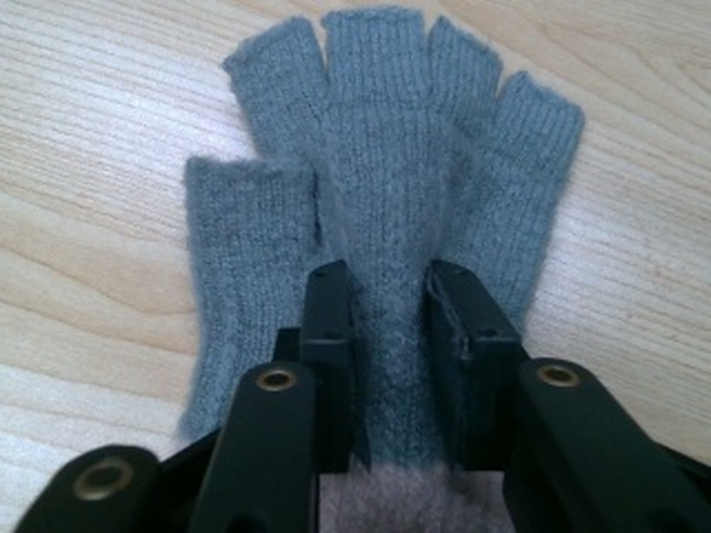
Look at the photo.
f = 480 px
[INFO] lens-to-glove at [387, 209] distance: 96 mm
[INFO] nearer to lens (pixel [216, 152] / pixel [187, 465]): pixel [187, 465]
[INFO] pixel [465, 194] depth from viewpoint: 109 mm
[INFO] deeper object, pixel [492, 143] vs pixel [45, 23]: pixel [45, 23]
